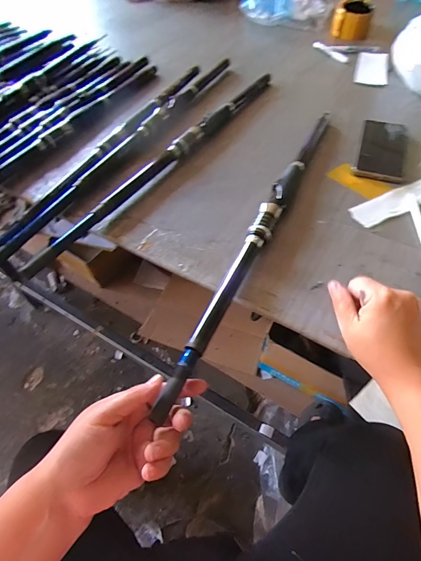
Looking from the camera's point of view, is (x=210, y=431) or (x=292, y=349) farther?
(x=210, y=431)

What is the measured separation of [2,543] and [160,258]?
0.298 m

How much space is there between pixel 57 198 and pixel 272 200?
0.304 m

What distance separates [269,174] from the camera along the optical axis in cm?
52.2

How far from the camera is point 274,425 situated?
1.033 meters

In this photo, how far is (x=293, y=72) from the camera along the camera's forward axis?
75.1 centimetres

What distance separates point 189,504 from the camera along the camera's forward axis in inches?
36.19

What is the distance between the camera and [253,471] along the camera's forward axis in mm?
971

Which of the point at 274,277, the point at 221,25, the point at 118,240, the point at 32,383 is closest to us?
the point at 274,277

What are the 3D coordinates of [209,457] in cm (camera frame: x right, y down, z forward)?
(-0.3, 53.6, 98.9)

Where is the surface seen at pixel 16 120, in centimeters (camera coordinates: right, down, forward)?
(-35.6, -29.4, 60.0)

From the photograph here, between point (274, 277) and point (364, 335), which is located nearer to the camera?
point (364, 335)

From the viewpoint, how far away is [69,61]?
719mm

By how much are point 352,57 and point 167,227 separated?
27.20 inches

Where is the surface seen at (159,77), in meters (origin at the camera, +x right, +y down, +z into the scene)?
(-0.117, -0.463, 0.747)

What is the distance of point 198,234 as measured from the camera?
44.2 centimetres

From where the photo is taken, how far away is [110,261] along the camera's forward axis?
45.13 inches

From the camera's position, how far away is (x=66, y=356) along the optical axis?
1.168m

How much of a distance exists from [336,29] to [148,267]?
34.85 inches

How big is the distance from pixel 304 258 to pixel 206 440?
2.651 ft

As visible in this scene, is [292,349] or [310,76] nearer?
[310,76]

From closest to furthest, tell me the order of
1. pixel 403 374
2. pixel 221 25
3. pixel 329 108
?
pixel 403 374, pixel 329 108, pixel 221 25

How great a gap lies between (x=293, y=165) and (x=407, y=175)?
0.178m
